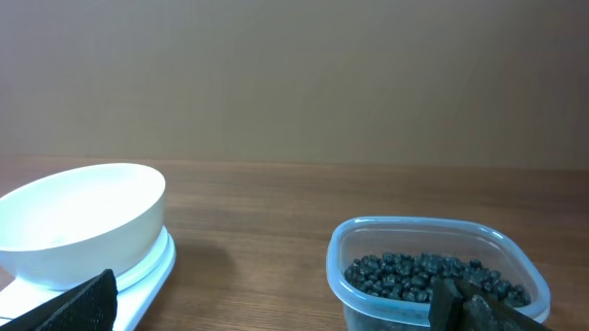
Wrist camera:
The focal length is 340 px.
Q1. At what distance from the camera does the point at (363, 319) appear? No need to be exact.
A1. The point at (363, 319) sits about 26 cm away.

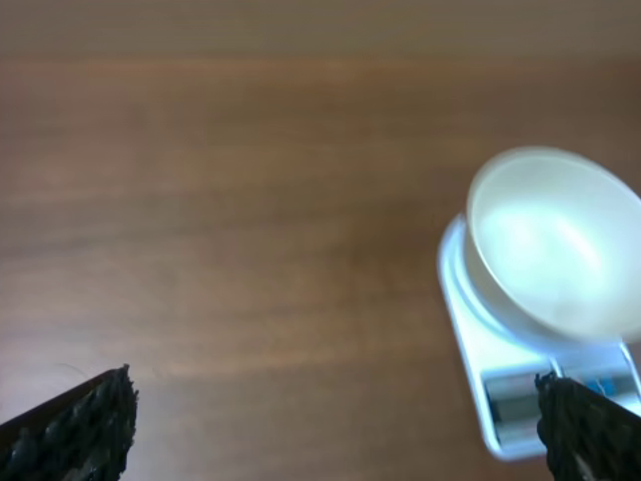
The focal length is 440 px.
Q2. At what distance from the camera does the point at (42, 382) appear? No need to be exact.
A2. The point at (42, 382) sits about 34 cm away.

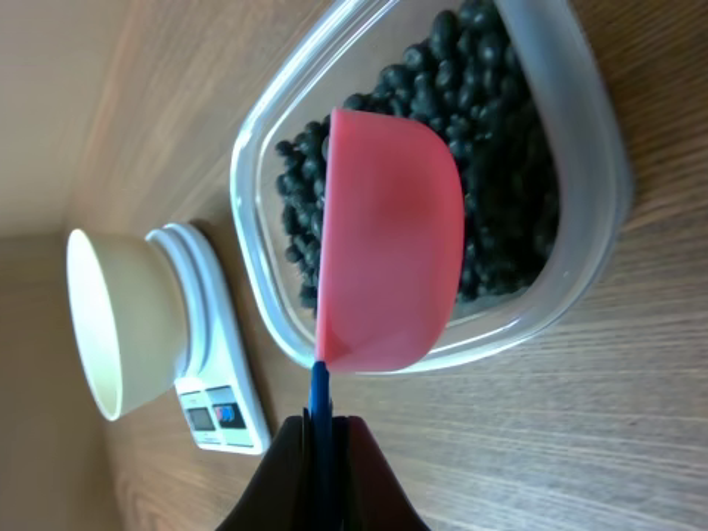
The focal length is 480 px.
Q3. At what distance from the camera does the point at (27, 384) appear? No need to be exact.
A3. The point at (27, 384) sits about 97 cm away.

